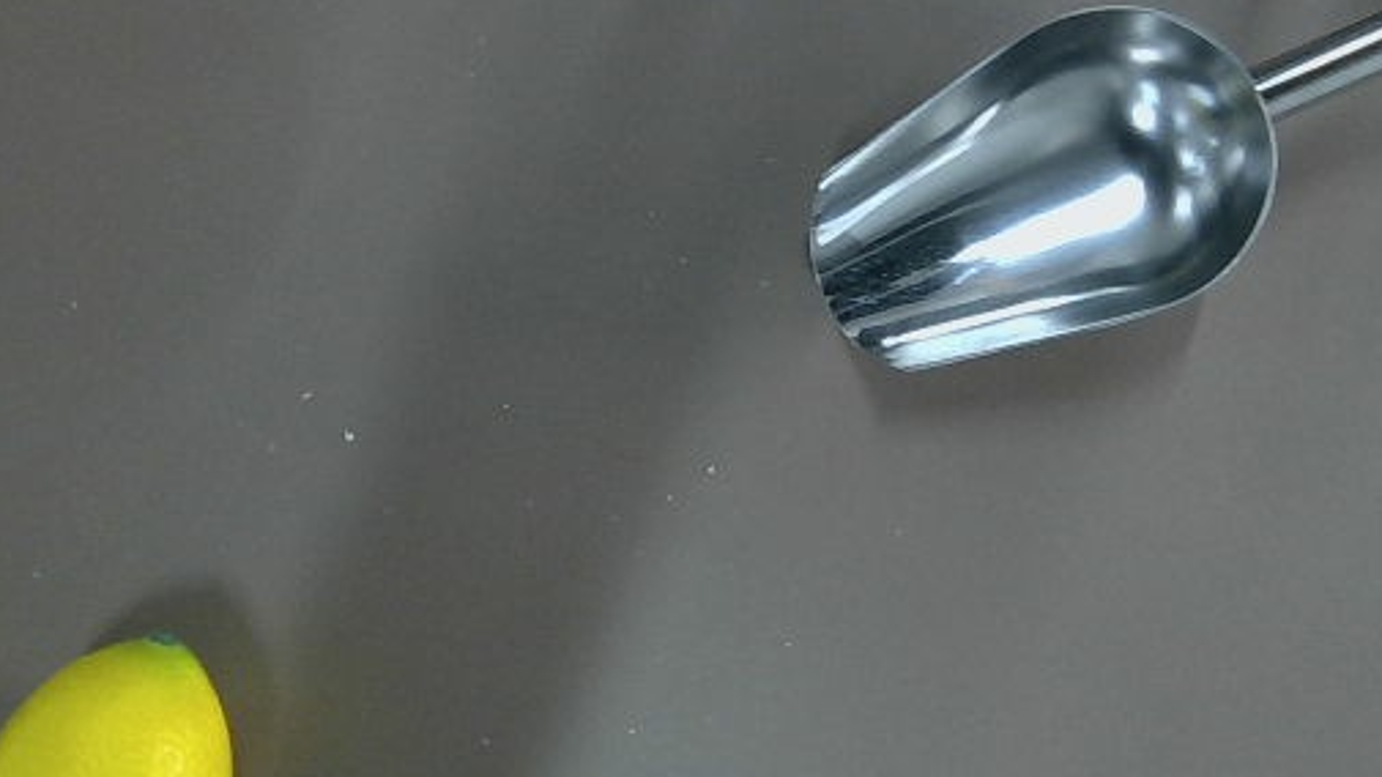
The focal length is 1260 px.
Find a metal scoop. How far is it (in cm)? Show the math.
Location: (1085, 179)
Opposite edges: (1121, 8), (1242, 251)
Span in pixels = sqrt((1242 - 1121)**2 + (251 - 8)**2) = 271 px
Actual span ~ 8.5 cm
Depth = focal length * actual span / span in pixels = 1260 * 8.5 / 271 = 39.5 cm
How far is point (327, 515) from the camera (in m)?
0.408
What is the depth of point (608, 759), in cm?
40.3
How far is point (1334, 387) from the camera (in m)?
0.426
